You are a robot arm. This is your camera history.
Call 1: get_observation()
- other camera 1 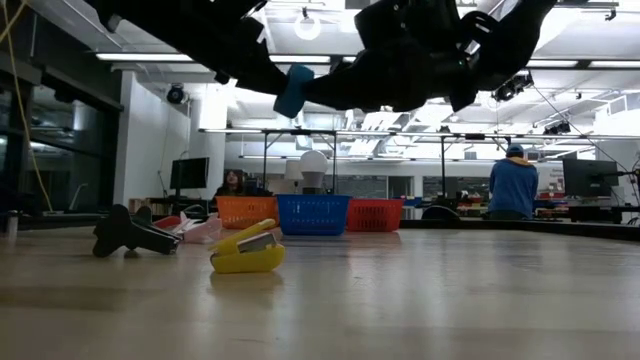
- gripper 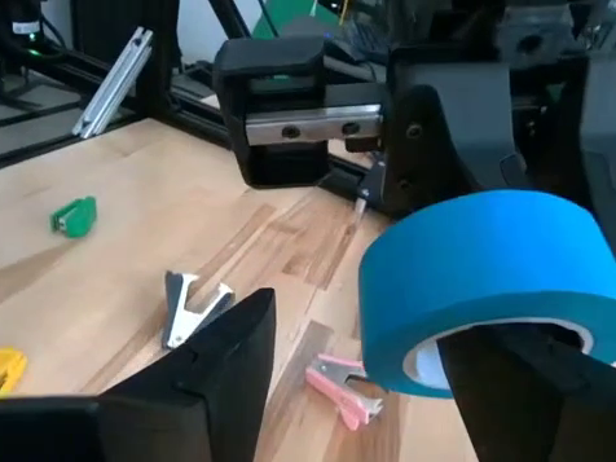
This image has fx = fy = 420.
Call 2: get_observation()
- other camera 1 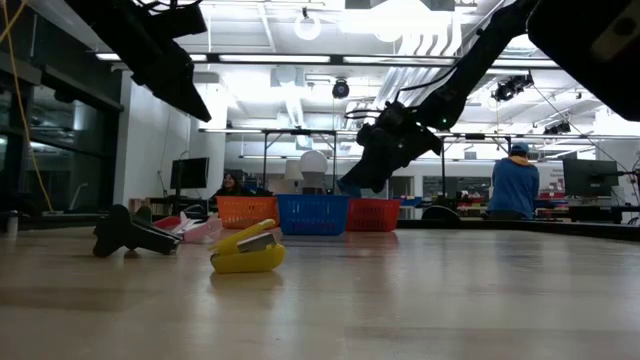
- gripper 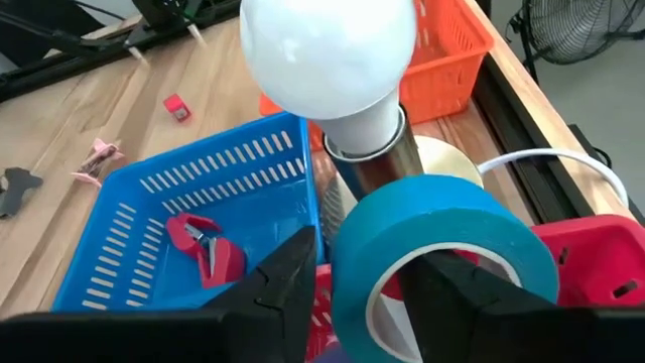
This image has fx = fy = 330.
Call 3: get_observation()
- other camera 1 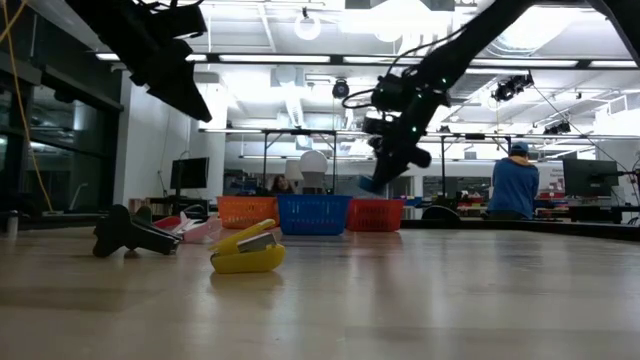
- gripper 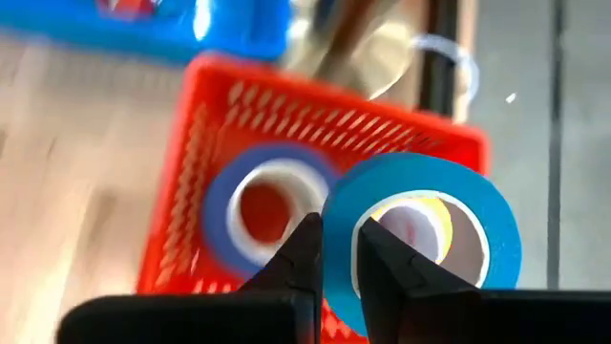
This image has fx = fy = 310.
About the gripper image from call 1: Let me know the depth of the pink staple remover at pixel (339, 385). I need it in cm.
27.1
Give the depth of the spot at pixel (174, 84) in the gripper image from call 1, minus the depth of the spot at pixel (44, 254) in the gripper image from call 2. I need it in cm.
27.7
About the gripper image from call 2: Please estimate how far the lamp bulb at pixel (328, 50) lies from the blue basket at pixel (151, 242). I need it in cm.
21.4
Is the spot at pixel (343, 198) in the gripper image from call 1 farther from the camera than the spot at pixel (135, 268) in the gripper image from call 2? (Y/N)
Y
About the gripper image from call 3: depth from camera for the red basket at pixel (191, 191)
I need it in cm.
14.3
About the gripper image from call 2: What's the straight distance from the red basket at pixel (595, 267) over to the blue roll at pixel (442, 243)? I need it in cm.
9.2
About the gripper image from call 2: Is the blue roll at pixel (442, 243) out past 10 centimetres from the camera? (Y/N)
N
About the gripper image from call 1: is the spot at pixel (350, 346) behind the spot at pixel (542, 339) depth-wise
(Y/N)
Y
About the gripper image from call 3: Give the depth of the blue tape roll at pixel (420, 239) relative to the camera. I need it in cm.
11.4
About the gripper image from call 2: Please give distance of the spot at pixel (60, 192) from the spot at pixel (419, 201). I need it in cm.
41.2
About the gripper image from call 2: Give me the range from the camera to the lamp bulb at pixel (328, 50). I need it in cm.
9.4
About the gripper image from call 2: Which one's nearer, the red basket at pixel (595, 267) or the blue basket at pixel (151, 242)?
red basket
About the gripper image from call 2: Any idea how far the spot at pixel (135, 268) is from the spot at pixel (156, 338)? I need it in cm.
22.2
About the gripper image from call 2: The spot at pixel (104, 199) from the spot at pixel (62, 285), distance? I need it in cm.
6.1
